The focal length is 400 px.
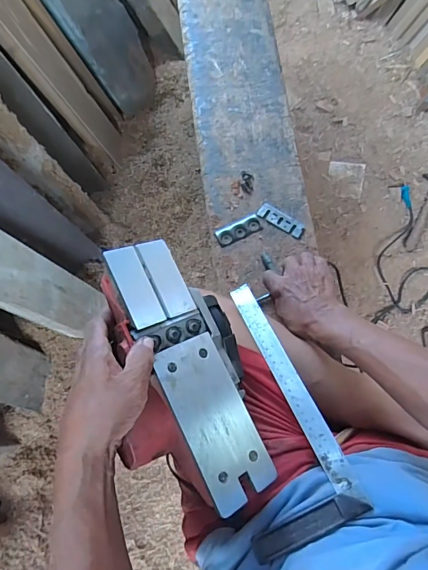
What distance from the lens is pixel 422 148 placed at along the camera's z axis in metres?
1.357

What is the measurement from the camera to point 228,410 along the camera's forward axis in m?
0.413

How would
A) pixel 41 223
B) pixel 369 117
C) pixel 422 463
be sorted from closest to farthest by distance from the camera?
pixel 422 463 → pixel 41 223 → pixel 369 117

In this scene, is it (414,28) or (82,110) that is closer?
(82,110)

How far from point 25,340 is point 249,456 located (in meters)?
0.672

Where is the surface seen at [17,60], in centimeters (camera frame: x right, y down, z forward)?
(-45.9, -52.5, 93.2)

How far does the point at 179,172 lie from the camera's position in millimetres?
1222

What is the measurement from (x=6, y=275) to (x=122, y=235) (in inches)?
17.10

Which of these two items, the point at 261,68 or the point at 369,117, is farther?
the point at 369,117

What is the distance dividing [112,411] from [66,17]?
1.088 meters

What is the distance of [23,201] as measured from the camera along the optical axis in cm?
83.9

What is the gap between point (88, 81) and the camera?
3.756ft

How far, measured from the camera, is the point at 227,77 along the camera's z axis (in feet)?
2.523

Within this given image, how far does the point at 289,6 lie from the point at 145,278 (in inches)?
59.59

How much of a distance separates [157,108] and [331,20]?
2.432 ft

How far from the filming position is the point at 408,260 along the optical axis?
127.1cm

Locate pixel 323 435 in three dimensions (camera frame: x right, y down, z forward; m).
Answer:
(0.124, 0.170, 0.451)

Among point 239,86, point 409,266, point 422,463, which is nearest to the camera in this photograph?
point 422,463

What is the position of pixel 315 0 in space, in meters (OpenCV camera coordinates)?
(0.377, -1.056, 1.479)

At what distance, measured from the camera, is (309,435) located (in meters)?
0.455

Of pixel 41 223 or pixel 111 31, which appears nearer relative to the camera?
pixel 41 223

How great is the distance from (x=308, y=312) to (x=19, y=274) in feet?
1.838

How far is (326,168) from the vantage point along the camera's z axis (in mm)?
1386
